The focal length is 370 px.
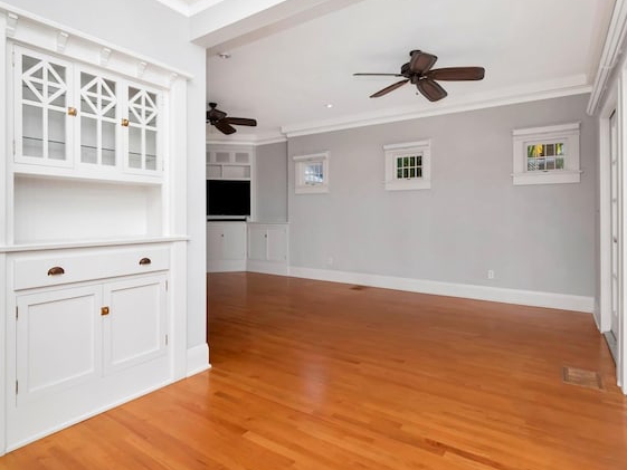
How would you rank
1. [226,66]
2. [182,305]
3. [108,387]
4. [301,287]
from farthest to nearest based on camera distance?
1. [301,287]
2. [226,66]
3. [182,305]
4. [108,387]

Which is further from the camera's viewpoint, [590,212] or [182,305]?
[590,212]

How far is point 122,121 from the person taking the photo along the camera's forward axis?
2416 mm

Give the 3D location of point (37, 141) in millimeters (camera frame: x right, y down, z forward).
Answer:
(-1545, -527, 2053)

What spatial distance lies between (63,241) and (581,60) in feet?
16.8

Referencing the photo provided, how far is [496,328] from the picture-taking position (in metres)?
3.98

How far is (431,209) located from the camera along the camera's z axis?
567 cm

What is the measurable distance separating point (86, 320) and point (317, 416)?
59.2 inches

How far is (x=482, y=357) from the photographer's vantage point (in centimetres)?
319

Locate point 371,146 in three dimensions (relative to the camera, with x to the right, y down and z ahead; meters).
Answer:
(0.98, -1.50, 6.23)

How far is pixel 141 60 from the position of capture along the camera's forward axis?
241 cm

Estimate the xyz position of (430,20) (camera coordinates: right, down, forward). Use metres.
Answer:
(1.00, -1.84, 3.12)

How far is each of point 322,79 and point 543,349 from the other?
3.76 m

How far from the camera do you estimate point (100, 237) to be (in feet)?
8.17

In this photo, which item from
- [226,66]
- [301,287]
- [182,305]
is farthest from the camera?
[301,287]

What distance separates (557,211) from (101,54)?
16.9 feet

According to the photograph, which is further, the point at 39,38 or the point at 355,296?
the point at 355,296

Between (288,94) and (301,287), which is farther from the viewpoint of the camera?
(301,287)

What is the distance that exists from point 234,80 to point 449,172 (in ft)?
10.9

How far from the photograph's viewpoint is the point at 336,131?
21.7 ft

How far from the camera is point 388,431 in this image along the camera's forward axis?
6.89 feet

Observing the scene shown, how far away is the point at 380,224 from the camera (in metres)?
6.19

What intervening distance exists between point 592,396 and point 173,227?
3094 mm
